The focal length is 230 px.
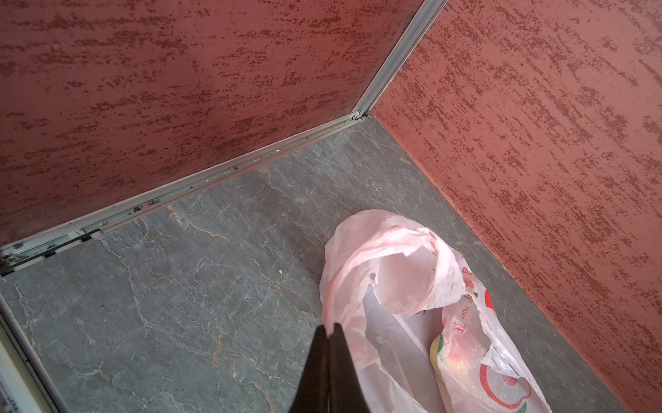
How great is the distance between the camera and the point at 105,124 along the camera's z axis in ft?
0.752

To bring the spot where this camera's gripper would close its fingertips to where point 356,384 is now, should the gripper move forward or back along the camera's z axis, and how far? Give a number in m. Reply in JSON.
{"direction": "back", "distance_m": 0.028}

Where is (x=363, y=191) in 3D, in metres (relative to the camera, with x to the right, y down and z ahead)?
(0.075, -0.027, 0.499)

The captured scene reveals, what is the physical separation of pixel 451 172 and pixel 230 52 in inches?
22.88

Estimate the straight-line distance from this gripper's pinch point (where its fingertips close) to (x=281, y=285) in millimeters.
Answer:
247

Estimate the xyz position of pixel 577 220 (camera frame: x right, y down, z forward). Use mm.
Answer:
(540, 30, 505)

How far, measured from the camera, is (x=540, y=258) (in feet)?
1.902

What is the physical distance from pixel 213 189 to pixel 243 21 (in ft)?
0.671

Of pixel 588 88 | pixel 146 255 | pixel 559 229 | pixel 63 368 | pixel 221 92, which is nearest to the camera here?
pixel 63 368

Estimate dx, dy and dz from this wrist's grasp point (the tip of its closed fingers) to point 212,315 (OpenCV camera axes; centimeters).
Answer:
(-13.6, 7.1, 17.9)

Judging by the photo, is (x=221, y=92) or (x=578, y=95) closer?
(x=221, y=92)

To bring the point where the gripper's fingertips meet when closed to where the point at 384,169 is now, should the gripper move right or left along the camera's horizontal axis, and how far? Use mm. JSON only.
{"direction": "right", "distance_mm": 137}

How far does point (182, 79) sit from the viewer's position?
0.820 ft

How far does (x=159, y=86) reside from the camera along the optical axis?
238 millimetres

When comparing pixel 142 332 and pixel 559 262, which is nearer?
pixel 142 332

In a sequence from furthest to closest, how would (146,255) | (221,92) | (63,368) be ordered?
(221,92) > (146,255) > (63,368)

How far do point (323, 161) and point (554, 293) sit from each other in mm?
666

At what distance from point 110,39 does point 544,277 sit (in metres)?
0.880

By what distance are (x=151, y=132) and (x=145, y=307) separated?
0.604 ft

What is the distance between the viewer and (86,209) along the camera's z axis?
295mm

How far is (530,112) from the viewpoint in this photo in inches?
18.96

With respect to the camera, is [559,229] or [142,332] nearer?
[142,332]

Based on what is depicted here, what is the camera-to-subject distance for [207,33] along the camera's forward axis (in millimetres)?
230

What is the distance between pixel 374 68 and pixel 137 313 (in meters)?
0.625

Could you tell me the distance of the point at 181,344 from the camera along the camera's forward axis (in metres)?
0.249

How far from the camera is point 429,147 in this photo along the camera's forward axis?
63.9 centimetres

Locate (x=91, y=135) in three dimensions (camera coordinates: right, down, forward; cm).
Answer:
(-23.3, -6.4, 22.9)
